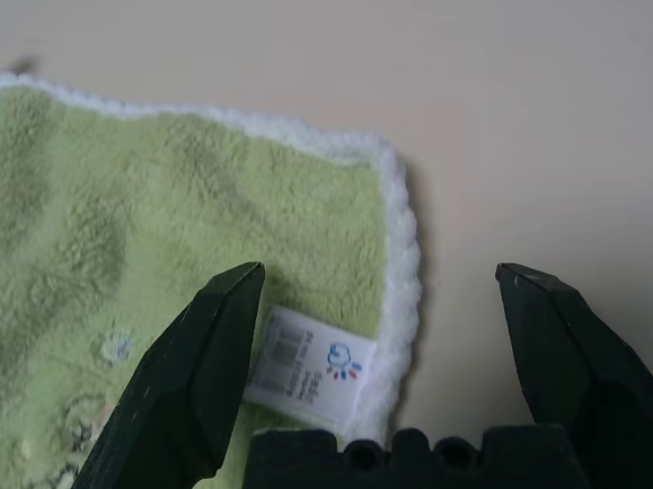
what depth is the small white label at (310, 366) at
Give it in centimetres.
about 13.1 centimetres
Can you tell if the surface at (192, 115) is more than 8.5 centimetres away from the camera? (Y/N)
Y
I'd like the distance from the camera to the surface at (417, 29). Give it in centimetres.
about 18.1 centimetres
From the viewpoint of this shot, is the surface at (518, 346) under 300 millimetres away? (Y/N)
Y
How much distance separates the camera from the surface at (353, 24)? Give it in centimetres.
about 18.9 centimetres
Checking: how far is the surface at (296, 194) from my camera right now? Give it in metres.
about 0.154 metres
